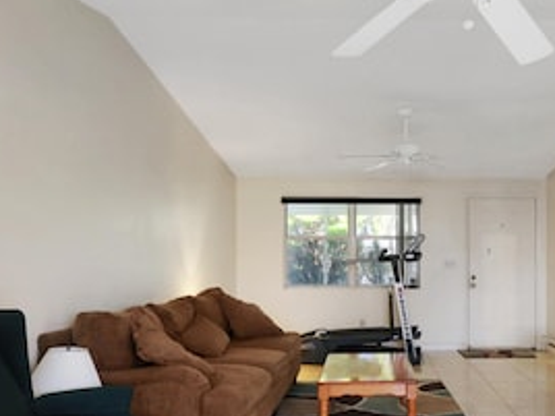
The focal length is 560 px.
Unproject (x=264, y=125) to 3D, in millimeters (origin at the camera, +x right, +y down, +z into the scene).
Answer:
(-77, -807, 5929)

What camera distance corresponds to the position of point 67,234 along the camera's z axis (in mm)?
3610

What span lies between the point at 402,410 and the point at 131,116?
307 centimetres

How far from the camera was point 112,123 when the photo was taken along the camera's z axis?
14.0 feet

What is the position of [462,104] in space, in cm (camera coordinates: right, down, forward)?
(173, -94, 505)

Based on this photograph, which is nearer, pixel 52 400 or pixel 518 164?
pixel 52 400

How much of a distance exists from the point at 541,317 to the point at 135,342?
18.6 ft

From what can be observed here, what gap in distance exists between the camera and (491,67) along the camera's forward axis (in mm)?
4285

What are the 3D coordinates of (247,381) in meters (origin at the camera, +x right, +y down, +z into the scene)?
(-0.15, 1.01, 3.22)

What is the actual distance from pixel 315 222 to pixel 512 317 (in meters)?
2.97

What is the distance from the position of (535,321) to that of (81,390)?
6.16 m

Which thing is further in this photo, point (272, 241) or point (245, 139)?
point (272, 241)

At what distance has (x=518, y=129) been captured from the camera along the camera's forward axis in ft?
18.2

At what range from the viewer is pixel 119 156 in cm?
434

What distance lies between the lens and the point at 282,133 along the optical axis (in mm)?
6118

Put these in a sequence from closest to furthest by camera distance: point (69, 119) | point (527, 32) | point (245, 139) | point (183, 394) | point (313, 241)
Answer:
point (527, 32), point (183, 394), point (69, 119), point (245, 139), point (313, 241)

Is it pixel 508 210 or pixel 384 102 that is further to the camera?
pixel 508 210

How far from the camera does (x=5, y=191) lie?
10.1ft

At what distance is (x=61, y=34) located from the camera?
3.65 meters

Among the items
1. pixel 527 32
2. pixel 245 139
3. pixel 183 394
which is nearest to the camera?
pixel 527 32

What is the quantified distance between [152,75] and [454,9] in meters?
2.54

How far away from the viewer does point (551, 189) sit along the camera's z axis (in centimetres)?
689

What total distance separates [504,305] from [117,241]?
16.8 feet
